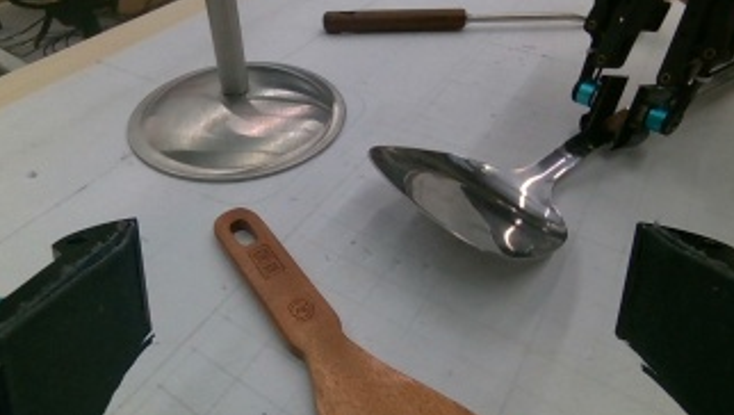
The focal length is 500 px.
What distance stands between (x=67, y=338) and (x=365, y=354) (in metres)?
0.151

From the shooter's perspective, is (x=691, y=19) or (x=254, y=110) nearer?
(x=691, y=19)

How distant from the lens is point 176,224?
0.260 metres

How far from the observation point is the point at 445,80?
0.383m

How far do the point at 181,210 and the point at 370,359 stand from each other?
0.452 feet

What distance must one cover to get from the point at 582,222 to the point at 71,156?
30.6cm

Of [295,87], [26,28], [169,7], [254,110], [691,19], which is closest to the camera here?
[691,19]

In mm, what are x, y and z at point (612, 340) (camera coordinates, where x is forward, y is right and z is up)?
(220, 105, -58)

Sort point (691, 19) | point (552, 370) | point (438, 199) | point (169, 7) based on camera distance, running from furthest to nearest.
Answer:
point (169, 7)
point (691, 19)
point (438, 199)
point (552, 370)

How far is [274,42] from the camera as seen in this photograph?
16.73 inches

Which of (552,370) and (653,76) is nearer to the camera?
(552,370)

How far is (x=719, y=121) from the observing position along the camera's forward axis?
13.91 inches

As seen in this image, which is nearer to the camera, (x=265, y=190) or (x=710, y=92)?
(x=265, y=190)

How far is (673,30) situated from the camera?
18.36 inches

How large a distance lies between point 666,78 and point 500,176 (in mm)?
117

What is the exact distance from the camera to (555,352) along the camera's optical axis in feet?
0.702

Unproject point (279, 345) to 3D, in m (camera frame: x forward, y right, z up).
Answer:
(0.209, -0.038, -0.059)

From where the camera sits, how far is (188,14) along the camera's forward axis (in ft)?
1.602

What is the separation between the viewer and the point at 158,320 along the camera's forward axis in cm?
21.5

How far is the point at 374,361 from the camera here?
0.199m

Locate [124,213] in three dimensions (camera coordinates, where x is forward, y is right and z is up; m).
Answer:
(0.265, -0.135, -0.003)

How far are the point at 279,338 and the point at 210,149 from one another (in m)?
0.143

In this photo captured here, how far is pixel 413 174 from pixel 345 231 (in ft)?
0.160
